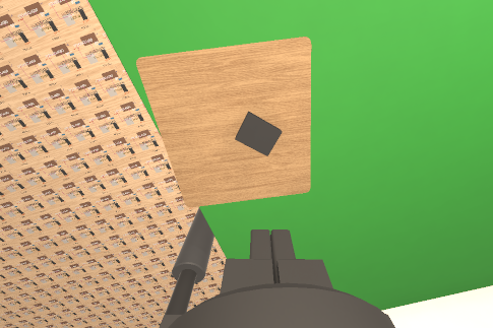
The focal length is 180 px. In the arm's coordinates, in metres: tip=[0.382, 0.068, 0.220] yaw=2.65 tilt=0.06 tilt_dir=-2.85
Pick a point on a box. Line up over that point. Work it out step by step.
Box: at (258, 134)
Going straight down, the gripper lands at: (255, 142)
Gap right in the picture ~ 0.005 m
Gap up in the picture ~ 0.014 m
Picture right, in the arm's axes = (cos(yaw), sin(yaw)) = (cos(2.65), sin(2.65)) = (-0.882, 0.472)
Picture up, in the arm's axes = (-sin(yaw), cos(yaw)) = (-0.472, -0.882)
Move = gap right * picture right + gap up * picture up = 0.005 * (-0.882, 0.472) + 0.014 * (-0.472, -0.882) = (-0.011, -0.010) m
New position = tip + move = (0.382, 0.068) + (-0.011, -0.010) = (0.371, 0.058) m
Distance to move = sqrt((-0.011)**2 + (-0.010)**2) = 0.015 m
Lined up to begin with (within 0.02 m)? 0.015 < 0.02, so yes
